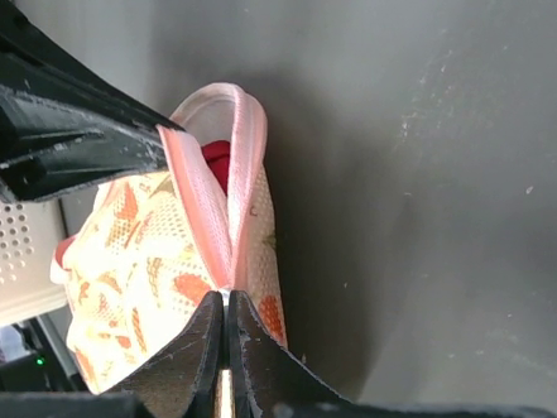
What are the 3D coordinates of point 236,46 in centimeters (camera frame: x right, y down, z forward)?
(-1.9, -7.2, 22.3)

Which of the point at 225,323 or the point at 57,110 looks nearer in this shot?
the point at 225,323

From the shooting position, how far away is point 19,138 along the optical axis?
20.3 centimetres

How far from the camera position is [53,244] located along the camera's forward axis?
452 millimetres

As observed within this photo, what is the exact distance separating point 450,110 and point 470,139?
0.011 m

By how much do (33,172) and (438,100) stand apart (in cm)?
17.1

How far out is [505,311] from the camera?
0.152 meters

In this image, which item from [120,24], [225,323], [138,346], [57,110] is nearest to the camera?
[225,323]

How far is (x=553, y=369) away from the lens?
0.474 feet

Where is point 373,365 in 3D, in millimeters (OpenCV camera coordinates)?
(38, 62, 197)

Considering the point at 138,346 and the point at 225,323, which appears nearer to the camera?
the point at 225,323

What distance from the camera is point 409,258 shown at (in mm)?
175

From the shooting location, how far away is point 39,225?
44.2 cm

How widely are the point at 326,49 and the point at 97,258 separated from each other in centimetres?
13.9

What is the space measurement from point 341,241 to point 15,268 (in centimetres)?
35.0

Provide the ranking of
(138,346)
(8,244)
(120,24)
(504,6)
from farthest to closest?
(8,244)
(120,24)
(138,346)
(504,6)

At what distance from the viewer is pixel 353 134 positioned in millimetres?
184

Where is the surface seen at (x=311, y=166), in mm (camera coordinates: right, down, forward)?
(13, -17, 203)

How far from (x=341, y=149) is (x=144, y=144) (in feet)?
0.264

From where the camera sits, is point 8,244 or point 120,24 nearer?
point 120,24

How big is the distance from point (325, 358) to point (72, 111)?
0.148 m

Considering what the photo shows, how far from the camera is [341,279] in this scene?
0.201 metres

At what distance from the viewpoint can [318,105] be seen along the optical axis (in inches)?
7.60
